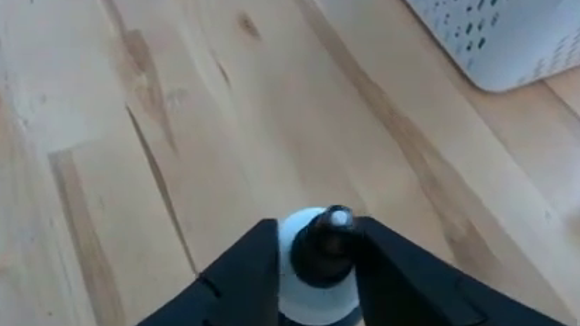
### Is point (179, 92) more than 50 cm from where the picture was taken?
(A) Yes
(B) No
(B)

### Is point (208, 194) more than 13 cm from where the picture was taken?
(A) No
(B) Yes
(B)

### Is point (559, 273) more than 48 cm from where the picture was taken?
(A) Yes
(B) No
(B)

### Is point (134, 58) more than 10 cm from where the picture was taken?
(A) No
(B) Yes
(B)

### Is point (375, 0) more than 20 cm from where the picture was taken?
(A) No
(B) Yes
(B)

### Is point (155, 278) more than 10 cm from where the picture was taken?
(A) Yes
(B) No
(A)

